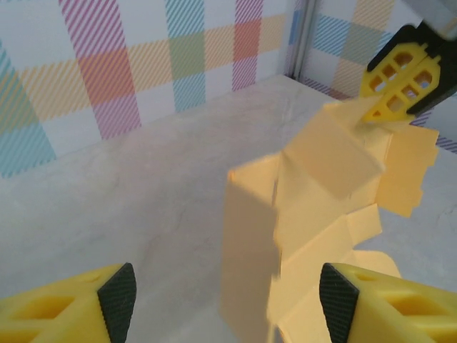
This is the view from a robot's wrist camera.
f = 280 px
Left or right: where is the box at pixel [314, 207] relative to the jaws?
right
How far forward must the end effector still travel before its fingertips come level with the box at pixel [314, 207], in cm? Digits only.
13.0
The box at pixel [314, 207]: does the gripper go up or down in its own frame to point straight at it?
down
